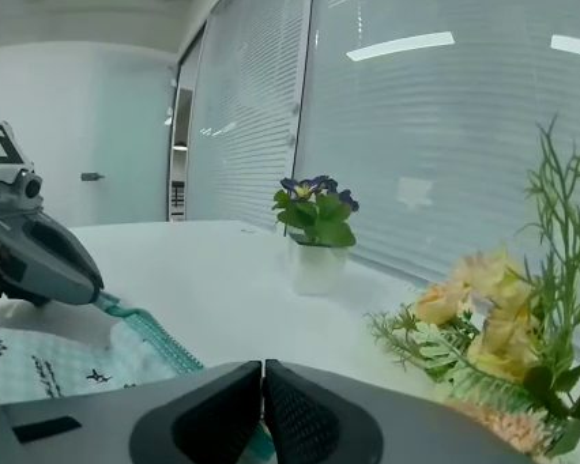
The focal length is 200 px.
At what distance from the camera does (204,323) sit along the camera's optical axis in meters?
0.16

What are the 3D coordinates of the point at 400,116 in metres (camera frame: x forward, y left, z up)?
(0.386, -0.230, 0.241)

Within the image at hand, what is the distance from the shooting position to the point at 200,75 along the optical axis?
119.8 centimetres

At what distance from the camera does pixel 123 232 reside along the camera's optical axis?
42.9 centimetres

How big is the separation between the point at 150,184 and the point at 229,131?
1.54 meters

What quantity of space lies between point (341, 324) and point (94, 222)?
2.38 meters

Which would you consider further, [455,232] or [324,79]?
[324,79]

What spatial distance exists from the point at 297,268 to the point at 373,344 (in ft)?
0.40

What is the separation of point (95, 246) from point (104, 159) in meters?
2.00

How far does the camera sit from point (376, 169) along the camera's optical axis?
0.43 m

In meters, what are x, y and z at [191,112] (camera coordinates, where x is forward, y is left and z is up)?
(1.321, 0.689, 0.897)

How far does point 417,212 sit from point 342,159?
21.6 centimetres

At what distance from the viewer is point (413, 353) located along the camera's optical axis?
5.86 inches

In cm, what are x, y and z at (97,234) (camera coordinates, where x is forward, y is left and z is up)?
(38.0, 46.5, 0.9)

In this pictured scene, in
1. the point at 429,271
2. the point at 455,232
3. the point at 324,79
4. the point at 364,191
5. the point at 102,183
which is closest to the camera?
the point at 455,232

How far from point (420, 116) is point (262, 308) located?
44.8cm

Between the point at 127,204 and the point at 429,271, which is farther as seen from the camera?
the point at 127,204

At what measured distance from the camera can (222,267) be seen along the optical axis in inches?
11.72

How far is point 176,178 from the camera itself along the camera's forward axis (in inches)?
82.75

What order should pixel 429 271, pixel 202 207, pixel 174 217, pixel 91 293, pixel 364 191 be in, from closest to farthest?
1. pixel 91 293
2. pixel 429 271
3. pixel 364 191
4. pixel 202 207
5. pixel 174 217

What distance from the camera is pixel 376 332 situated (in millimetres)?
188

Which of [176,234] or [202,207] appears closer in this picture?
[176,234]

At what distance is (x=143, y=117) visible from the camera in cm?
169.2
